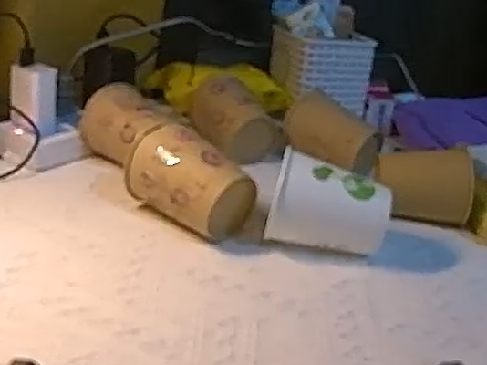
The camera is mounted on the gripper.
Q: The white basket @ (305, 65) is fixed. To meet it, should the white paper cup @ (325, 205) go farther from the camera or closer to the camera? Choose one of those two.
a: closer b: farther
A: b
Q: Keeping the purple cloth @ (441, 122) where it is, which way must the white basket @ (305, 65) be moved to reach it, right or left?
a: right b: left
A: a
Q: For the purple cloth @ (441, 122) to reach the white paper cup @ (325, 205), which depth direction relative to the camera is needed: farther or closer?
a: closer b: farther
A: a
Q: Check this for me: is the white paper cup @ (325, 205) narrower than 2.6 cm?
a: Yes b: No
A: b
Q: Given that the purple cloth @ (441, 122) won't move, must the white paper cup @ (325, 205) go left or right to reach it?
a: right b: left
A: a
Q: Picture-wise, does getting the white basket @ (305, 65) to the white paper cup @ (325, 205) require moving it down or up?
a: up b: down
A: b
